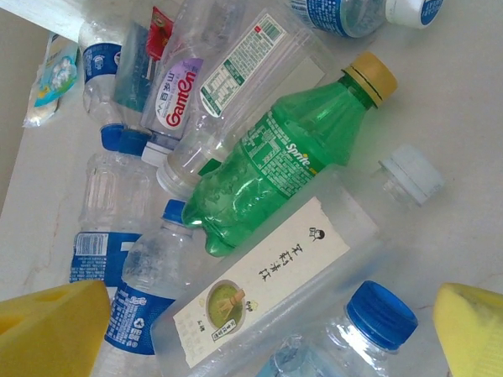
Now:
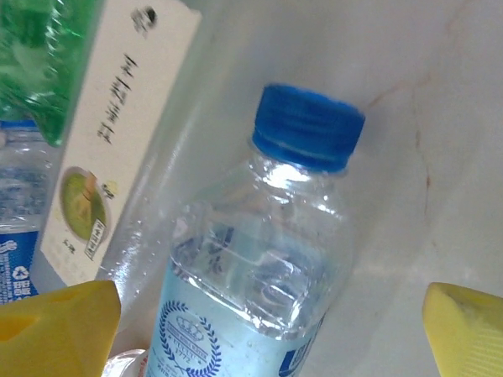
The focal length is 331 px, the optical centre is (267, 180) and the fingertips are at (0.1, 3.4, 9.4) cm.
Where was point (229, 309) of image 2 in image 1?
out of view
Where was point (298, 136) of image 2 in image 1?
[376, 322]
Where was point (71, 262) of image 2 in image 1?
[197, 336]
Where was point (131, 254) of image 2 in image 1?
[243, 349]
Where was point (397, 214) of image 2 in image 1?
out of view
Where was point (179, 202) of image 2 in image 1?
[286, 328]
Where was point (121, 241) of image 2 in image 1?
[242, 338]
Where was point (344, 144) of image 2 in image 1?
[401, 337]
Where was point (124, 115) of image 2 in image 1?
[282, 271]
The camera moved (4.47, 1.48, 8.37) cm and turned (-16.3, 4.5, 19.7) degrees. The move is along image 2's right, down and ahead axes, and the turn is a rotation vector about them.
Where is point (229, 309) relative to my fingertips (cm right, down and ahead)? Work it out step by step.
Match in image 1: out of view, so can't triangulate
Depth ~ 9.9 cm
Right of the camera = (x - centre x) * depth / focal length = (229 - 267) * 9.9 / 331 = -1.1 cm
Down from the camera = (y - centre y) * depth / focal length = (309 - 180) * 9.9 / 331 = 3.9 cm
Offset = (right, down, depth) - fingertips = (-1.1, 3.9, 9.9) - (0.1, 3.4, 9.4) = (-1.2, 0.5, 0.5) cm
Is that point where the fingertips would close? yes
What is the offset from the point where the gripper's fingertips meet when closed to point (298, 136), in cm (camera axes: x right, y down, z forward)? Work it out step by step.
Match in image 1: (376, 322)
Lens distortion: small
Corrected for the turn = (376, 322) rotated by (16.3, -4.5, -19.7) degrees = (365, 184)
Disparity in x = 365 - 298 = 67 px
Pixels from centre = 365 - 267 = 98 px
Depth = (focal length * move right - pixels from centre * move ahead) / disparity = (331 * 4.47 - 98 * 8.37) / 67 = (1479.57 - 820.26) / 67 = 659.31 / 67 = 9.8 cm
Right of the camera = (x - centre x) * depth / focal length = (298 - 267) * 9.8 / 331 = 0.9 cm
Down from the camera = (y - centre y) * depth / focal length = (136 - 180) * 9.8 / 331 = -1.3 cm
Offset = (right, down, depth) - fingertips = (0.9, -1.3, 9.8) - (0.1, 3.4, 9.4) = (0.8, -4.7, 0.4) cm
Is that point where the fingertips would close? no
